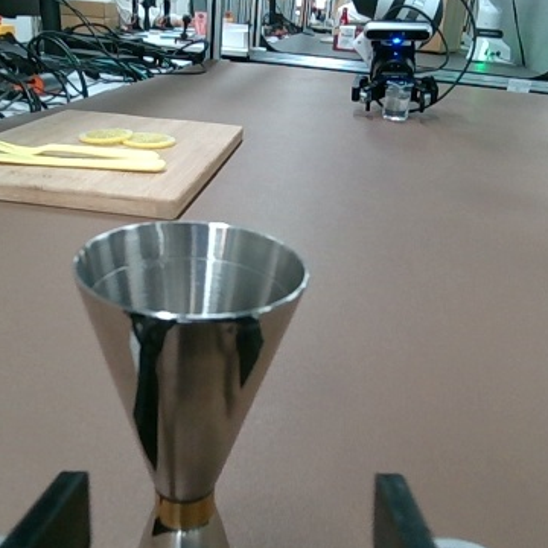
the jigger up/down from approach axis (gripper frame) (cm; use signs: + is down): -5.6
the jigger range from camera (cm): 14.0
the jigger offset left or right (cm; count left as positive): 0.9
